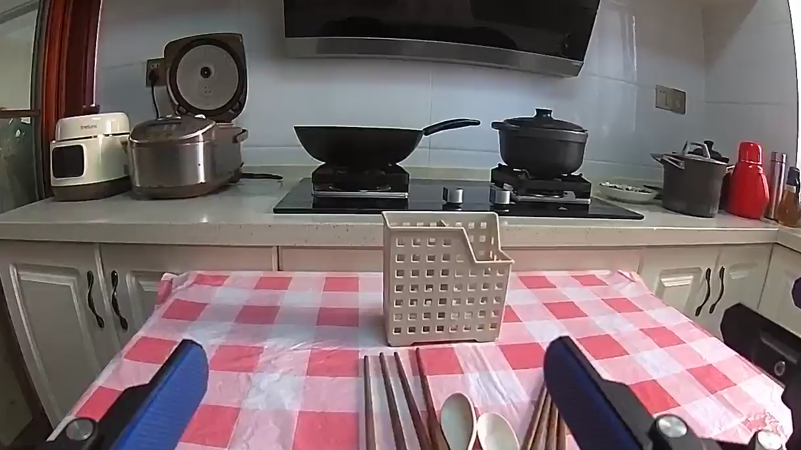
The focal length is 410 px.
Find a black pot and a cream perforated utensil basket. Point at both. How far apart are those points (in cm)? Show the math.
Black pot: at (541, 145), depth ≈ 88.4 cm
Cream perforated utensil basket: at (446, 269), depth ≈ 45.5 cm
Offset in the image plane ≈ 39.0 cm
Depth offset = 88.4 - 45.5 = 42.9 cm
Straight-line distance = sqrt(offset in the image plane^2 + depth offset^2) = sqrt(39.0^2 + 42.9^2) = 58.0 cm
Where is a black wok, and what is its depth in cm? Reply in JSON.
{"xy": [358, 147], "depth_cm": 85.9}
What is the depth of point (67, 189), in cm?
83.4
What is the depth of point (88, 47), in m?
1.05
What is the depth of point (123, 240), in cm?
66.2
